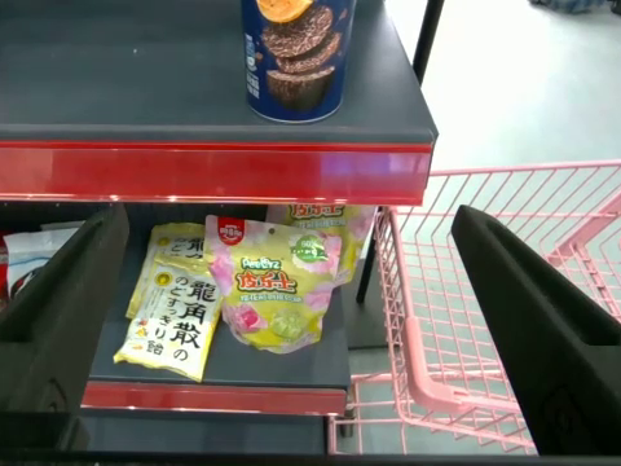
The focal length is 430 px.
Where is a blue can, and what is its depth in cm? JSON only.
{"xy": [296, 30], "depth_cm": 22.9}
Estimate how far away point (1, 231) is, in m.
0.77
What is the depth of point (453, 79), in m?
2.17
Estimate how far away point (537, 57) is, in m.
2.28
